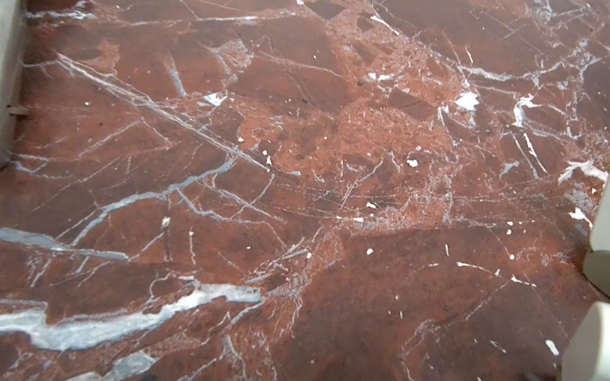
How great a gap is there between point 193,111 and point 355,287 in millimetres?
131

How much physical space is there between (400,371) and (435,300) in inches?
1.44

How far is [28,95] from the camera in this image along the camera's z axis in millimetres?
203

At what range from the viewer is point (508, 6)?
0.328 metres

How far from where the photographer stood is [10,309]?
14.7 cm

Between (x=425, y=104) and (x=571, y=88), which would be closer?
(x=425, y=104)

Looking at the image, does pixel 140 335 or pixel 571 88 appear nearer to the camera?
pixel 140 335

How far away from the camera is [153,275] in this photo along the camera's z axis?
0.521ft

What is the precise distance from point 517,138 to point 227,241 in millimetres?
201

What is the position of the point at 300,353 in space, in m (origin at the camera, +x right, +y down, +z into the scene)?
(-0.001, 0.064, 0.147)

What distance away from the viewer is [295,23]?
267mm

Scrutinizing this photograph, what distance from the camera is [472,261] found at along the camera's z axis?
178mm

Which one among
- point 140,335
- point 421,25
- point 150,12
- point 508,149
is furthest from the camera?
point 421,25

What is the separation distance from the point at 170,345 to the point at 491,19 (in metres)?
0.347

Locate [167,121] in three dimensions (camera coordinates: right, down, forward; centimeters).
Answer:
(-7.5, -3.6, 20.4)

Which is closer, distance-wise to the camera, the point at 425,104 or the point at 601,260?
the point at 601,260

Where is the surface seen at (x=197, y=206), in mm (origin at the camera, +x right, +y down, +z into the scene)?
(-51, 8, 178)

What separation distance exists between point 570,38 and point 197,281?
0.378 m

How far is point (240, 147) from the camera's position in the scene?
0.657 ft

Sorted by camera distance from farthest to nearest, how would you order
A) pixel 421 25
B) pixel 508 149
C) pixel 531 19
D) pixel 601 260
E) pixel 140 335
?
pixel 531 19 > pixel 421 25 > pixel 508 149 > pixel 601 260 > pixel 140 335

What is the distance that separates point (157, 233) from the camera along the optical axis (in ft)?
0.554

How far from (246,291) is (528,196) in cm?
17.5

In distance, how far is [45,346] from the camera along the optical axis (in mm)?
141
